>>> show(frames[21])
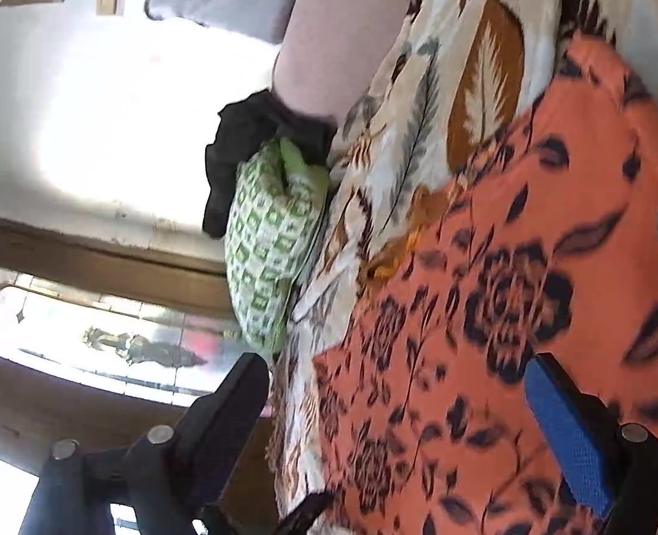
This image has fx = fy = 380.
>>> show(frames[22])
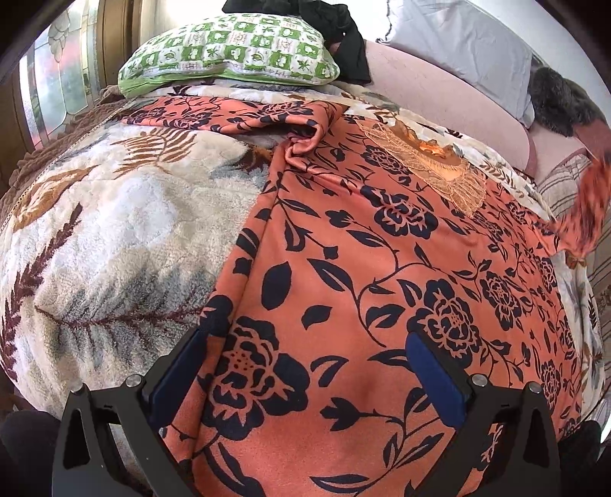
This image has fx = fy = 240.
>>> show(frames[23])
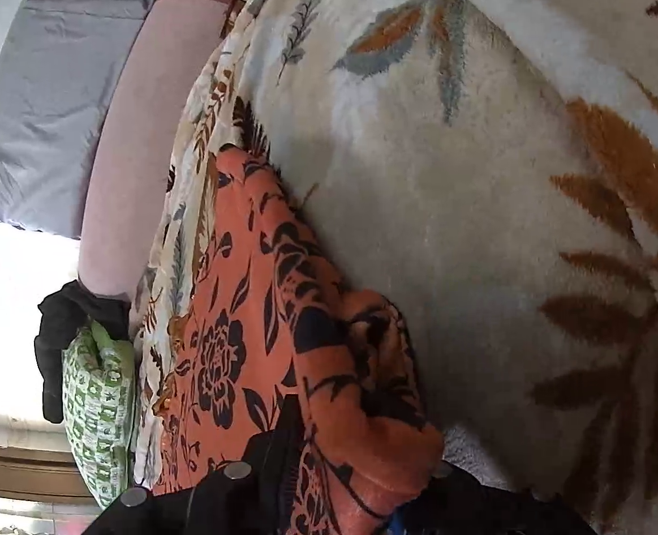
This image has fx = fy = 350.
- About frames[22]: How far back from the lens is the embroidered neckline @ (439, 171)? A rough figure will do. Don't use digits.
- Three hundred fourteen millimetres
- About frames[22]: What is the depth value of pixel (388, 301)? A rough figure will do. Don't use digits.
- One hundred forty-eight millimetres
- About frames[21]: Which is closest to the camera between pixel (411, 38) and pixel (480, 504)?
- Pixel (480, 504)
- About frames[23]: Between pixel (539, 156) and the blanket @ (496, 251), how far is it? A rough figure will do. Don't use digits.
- Thirty millimetres
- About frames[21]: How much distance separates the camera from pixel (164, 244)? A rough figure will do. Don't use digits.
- One thousand four hundred twenty-nine millimetres
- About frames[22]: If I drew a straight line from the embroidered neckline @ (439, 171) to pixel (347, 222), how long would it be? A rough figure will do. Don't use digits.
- Two hundred fifty-six millimetres
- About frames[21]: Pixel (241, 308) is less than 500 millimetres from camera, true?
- No
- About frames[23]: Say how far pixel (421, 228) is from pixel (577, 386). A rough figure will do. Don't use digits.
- Sixty-eight millimetres
